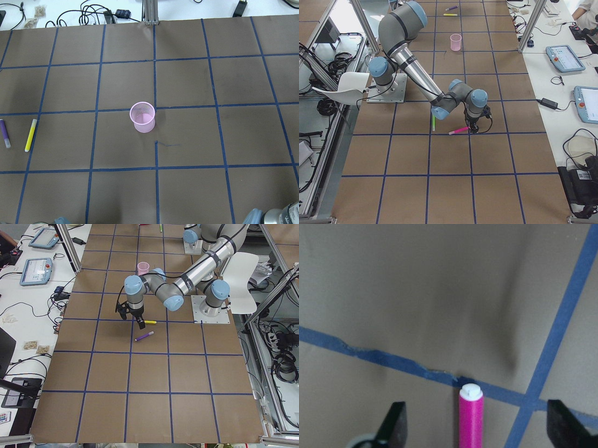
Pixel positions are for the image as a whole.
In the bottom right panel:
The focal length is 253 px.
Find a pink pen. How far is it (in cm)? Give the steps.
Position in the image: (471, 418)
Edge pixels: (459, 415), (483, 415)
Size in the image = 483 − 459 = 24 px
Actual size ≈ 1.6 cm
Distance from the camera = focal length × actual size / size in the image = 253 × 1.6 / 24 = 16.9 cm
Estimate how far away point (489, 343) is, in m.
0.17
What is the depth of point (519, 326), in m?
0.17
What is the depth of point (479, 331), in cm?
16.7
